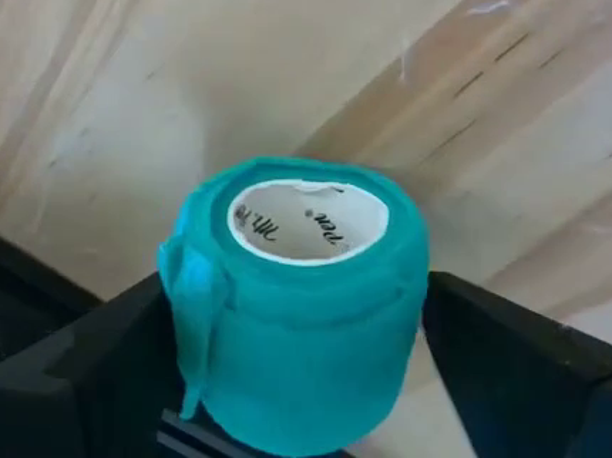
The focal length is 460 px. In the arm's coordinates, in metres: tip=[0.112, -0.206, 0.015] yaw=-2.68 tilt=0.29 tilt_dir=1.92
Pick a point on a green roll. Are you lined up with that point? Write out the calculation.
Green roll: at (291, 300)
Spot straight below the gripper: (302, 288)
Offset right in the image ≈ -0.005 m
Offset up in the image ≈ 0.025 m, after correcting for the viewing angle (in raw pixels, the point is below the landing spot)
Image right, in the arm's axes = (cos(yaw), sin(yaw)) = (cos(-2.68), sin(-2.68)) = (-0.895, -0.445)
Image up, in the arm's axes = (-sin(yaw), cos(yaw)) = (0.445, -0.895)
Move = offset right × image right + offset up × image up = -0.005 × (-0.895, -0.445) + 0.025 × (0.445, -0.895) = (0.016, -0.020) m
Goal = tip + move = (0.112, -0.206) + (0.016, -0.020) = (0.128, -0.226) m
Length of the move = √(0.016² + (-0.020)²) = 0.026 m
Lined up (within 0.02 m)? 0.026 ≥ 0.02, so no
